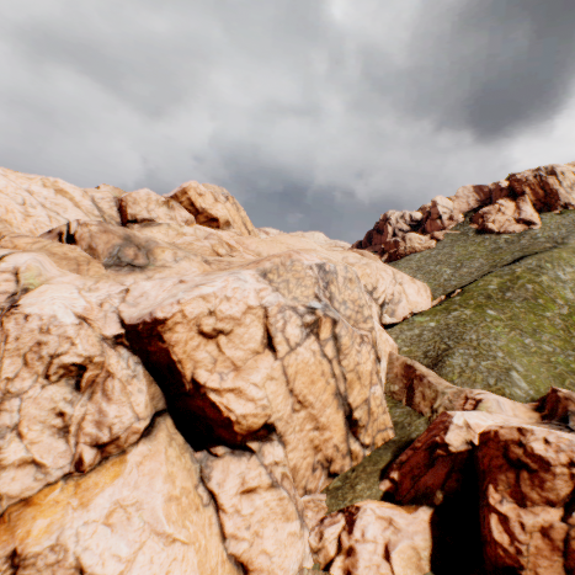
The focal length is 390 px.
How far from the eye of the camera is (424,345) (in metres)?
41.4

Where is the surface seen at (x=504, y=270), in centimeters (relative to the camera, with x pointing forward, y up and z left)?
(5568, 245, -3185)

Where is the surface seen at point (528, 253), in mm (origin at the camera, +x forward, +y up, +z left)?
(65525, 5876, -41859)

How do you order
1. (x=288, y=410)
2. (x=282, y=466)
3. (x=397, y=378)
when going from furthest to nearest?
(x=397, y=378)
(x=288, y=410)
(x=282, y=466)

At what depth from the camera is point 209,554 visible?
18501mm

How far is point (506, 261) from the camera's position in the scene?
2558 inches

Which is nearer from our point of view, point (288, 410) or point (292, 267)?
point (288, 410)

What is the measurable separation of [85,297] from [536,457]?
26.7 meters

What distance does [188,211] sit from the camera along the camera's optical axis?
48282 mm

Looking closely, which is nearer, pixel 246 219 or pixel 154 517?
pixel 154 517

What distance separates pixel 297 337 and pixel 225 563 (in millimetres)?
12186

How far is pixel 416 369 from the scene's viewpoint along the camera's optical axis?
116ft

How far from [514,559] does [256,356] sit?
1571 cm

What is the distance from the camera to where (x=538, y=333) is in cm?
4153

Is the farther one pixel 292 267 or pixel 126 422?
pixel 292 267

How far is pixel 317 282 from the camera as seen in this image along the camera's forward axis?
27908 millimetres

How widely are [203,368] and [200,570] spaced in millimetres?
9231

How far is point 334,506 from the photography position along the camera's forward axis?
23913mm

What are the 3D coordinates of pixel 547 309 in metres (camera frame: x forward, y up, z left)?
(45.59, -2.75, -31.60)

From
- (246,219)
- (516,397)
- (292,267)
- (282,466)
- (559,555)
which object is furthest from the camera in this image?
(246,219)

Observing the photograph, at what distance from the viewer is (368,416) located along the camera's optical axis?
28.5 metres

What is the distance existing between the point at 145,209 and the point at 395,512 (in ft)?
123

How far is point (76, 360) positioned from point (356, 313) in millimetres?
18849
